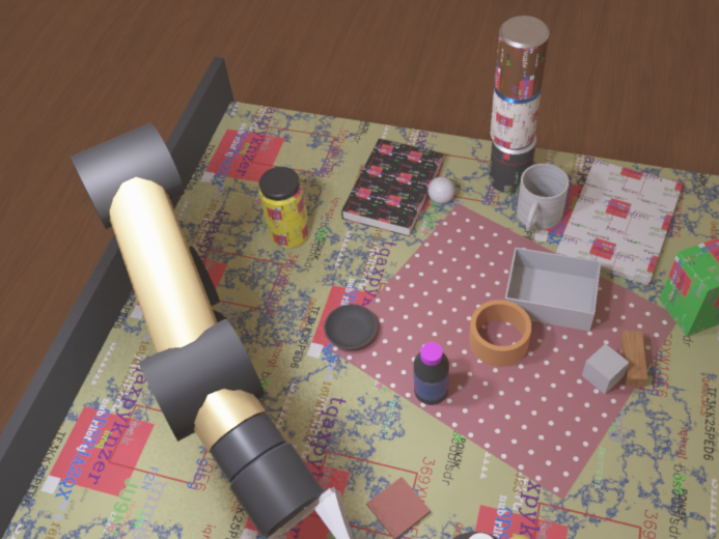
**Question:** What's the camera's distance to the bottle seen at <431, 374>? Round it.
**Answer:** Around 4 feet.

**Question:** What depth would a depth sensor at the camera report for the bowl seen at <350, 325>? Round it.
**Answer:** Around 5 feet.

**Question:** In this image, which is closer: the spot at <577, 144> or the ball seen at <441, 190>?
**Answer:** The ball seen at <441, 190>.

